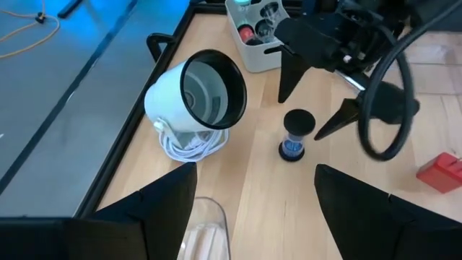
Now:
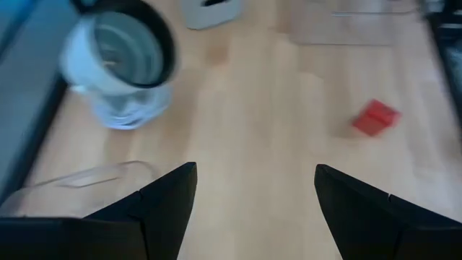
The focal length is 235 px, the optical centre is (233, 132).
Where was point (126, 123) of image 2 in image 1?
[188, 157]
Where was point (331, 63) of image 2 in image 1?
hidden
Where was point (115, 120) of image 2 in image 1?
[179, 153]
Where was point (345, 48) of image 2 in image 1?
hidden
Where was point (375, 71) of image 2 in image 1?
[441, 121]
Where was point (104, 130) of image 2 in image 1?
[167, 161]
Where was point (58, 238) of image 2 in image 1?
on the gripper
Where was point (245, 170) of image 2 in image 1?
[299, 213]
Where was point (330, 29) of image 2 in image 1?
[388, 76]
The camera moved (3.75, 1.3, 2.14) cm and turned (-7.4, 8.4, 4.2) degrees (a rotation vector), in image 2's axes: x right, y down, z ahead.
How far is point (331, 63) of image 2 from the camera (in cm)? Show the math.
Same point in image 1: hidden, so can't triangulate
Depth by eye ≈ 46.3 cm
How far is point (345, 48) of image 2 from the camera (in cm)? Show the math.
Same point in image 1: hidden, so can't triangulate
Depth by eye ≈ 47.8 cm
